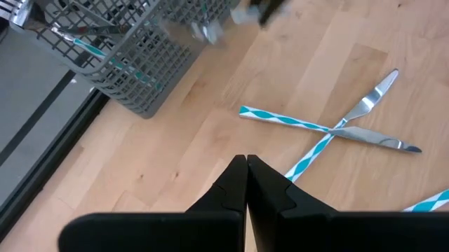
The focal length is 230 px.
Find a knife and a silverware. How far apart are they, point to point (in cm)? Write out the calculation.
Knife: at (370, 101), depth ≈ 30.5 cm
Silverware: at (354, 133), depth ≈ 29.1 cm
Offset in the image plane ≈ 5.2 cm
Depth offset = 30.5 − 29.1 = 1.4 cm
Total distance = √(offset in the image plane² + depth offset²) = √(5.2² + 1.4²) = 5.4 cm
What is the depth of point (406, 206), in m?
0.26
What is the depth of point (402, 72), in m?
0.31
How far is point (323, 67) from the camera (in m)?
0.33
